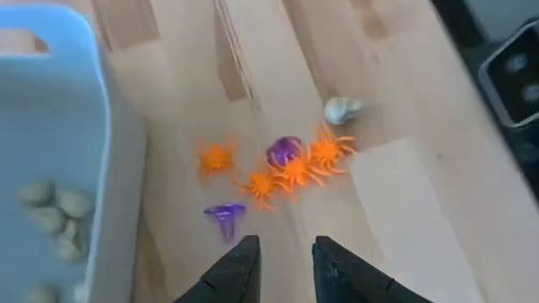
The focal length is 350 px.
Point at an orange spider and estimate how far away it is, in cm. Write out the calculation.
Pixel: (327, 149)
Edge pixels: (318, 173), (336, 137)
Span in the image = sqrt((336 - 318)**2 + (173 - 137)**2) = 40 px
Real span ~ 2.5 cm
Depth = focal length * real span / span in the image = 350 * 2.5 / 40 = 21.9 cm
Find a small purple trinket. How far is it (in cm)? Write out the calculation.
Pixel: (224, 213)
Edge pixels: (219, 223), (243, 205)
Span in the image = sqrt((243 - 219)**2 + (223 - 205)**2) = 30 px
Real span ~ 1.8 cm
Depth = focal length * real span / span in the image = 350 * 1.8 / 30 = 21.0 cm
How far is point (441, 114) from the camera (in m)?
0.213
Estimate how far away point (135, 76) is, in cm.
23.1
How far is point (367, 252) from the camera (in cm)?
19.5
